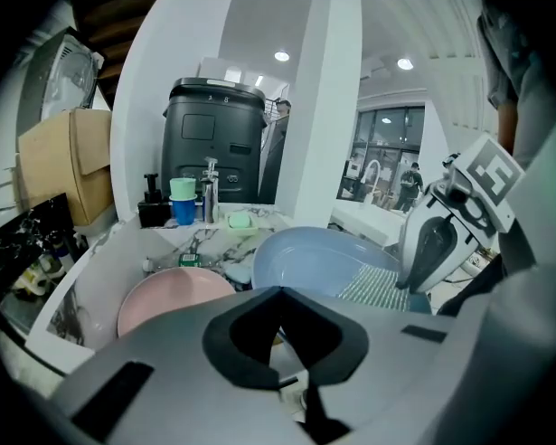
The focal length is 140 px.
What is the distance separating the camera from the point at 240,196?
76.5 centimetres

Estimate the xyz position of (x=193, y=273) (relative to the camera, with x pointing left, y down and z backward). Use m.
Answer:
(0.216, 0.130, -0.303)

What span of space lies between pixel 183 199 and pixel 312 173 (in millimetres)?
447

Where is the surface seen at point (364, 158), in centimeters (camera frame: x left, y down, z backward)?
(-367.5, -272.5, -489.8)

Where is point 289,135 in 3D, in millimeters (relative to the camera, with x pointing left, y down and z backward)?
(-55, -423, -593)

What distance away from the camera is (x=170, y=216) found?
1.165ft

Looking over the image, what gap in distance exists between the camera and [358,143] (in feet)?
16.334

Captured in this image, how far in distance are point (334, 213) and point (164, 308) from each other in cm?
76.1

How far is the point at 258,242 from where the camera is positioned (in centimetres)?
42.5

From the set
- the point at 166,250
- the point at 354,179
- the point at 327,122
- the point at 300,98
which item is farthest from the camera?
the point at 354,179

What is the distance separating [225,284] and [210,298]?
1.98 inches

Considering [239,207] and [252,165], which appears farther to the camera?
[252,165]

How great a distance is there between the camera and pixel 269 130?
1.059 meters

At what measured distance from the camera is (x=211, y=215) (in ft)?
1.202

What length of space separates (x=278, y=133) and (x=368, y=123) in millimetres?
6262

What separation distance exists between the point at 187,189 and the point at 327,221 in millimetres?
590

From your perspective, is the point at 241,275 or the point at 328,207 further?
the point at 328,207

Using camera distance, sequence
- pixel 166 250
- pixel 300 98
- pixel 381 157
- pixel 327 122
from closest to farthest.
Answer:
pixel 166 250
pixel 327 122
pixel 300 98
pixel 381 157

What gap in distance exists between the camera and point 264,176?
1.134 m

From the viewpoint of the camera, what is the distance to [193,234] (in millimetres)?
339

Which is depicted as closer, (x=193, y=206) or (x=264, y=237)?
(x=193, y=206)

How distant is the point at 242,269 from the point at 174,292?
0.626 feet

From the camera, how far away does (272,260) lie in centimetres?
19.8
